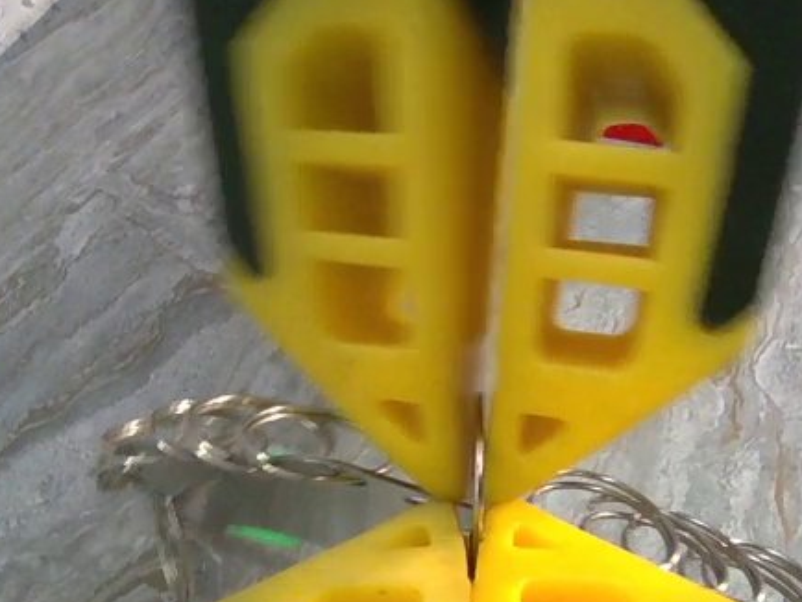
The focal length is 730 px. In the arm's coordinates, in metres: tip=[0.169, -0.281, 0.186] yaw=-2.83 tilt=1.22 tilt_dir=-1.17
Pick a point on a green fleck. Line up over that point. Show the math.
Green fleck: at (268, 536)
Going straight down, the gripper lands at: (468, 547)
Gap right in the picture ≈ -0.120 m
Gap up in the picture ≈ 0.084 m
Picture right, in the arm's axes = (cos(yaw), sin(yaw)) = (cos(-2.83), sin(-2.83)) = (-0.952, -0.307)
Picture up, in the arm's axes = (-sin(yaw), cos(yaw)) = (0.307, -0.952)
Move = gap right × picture right + gap up × picture up = -0.120 × (-0.952, -0.307) + 0.084 × (0.307, -0.952) = (0.140, -0.043) m
New position = tip + move = (0.169, -0.281) + (0.140, -0.043) = (0.309, -0.324) m
Length of the move = √(0.140² + (-0.043)²) = 0.146 m
Lined up to begin with (within 0.02 m)? 0.146 ≥ 0.02, so no
